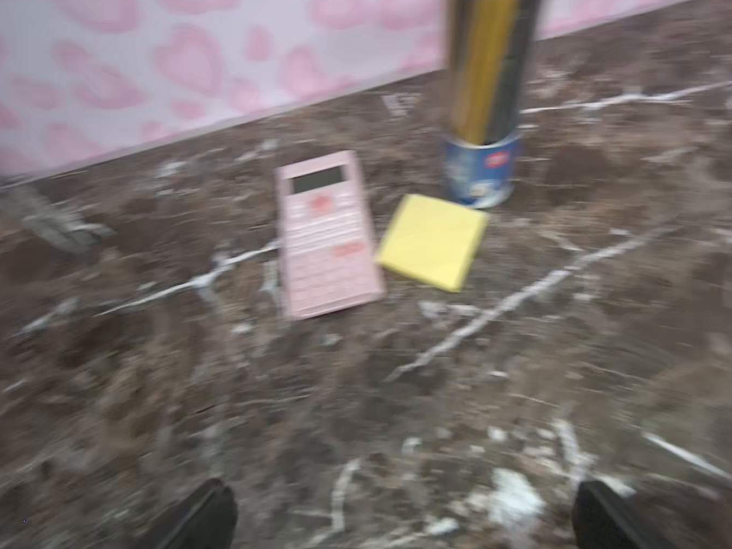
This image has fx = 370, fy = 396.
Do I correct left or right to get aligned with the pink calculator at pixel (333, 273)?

left

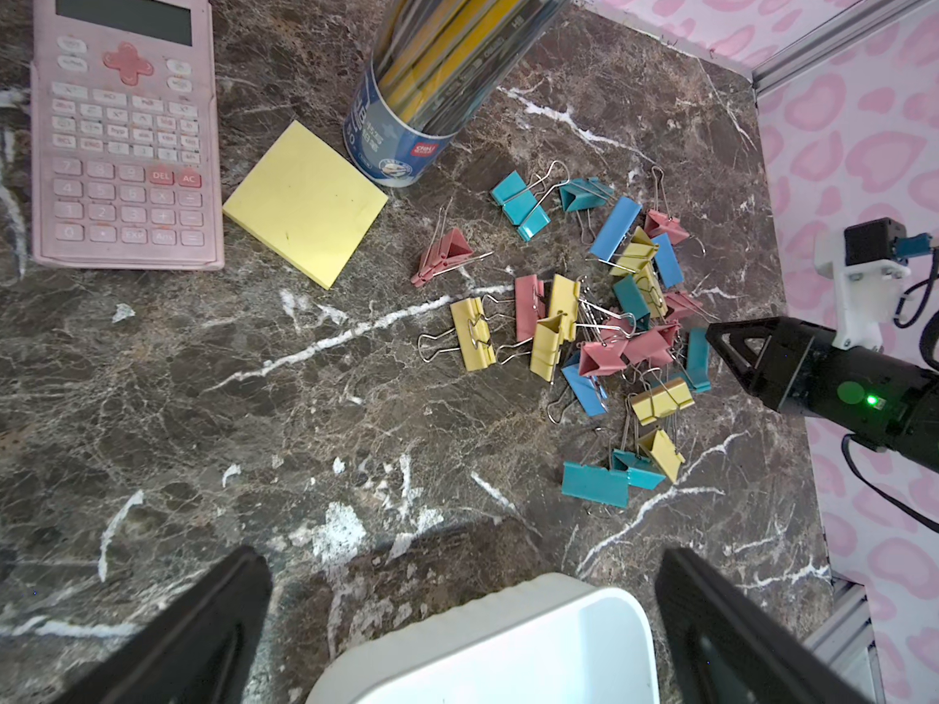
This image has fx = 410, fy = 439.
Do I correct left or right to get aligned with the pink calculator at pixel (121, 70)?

left

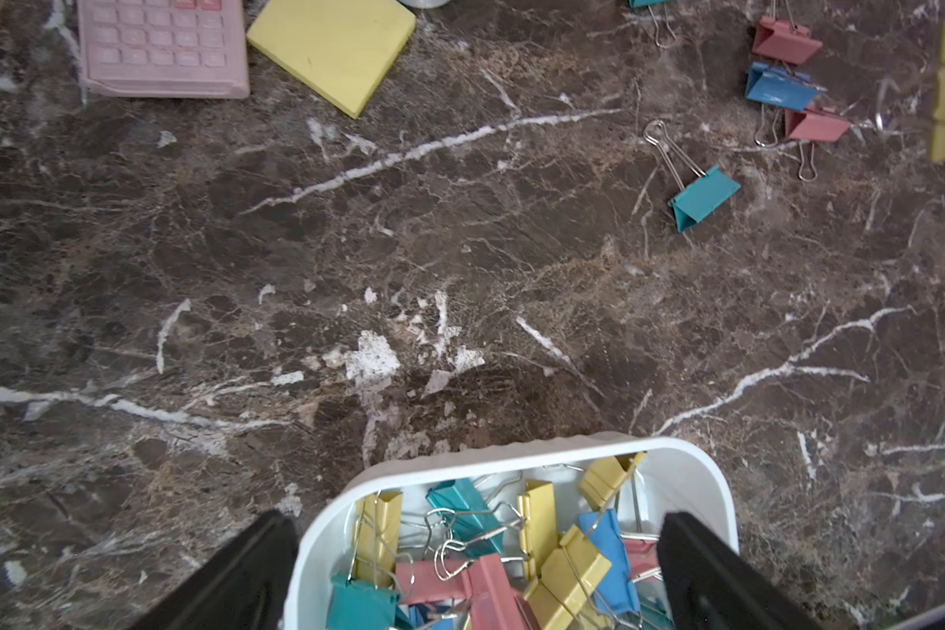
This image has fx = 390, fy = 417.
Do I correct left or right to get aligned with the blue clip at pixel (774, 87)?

right

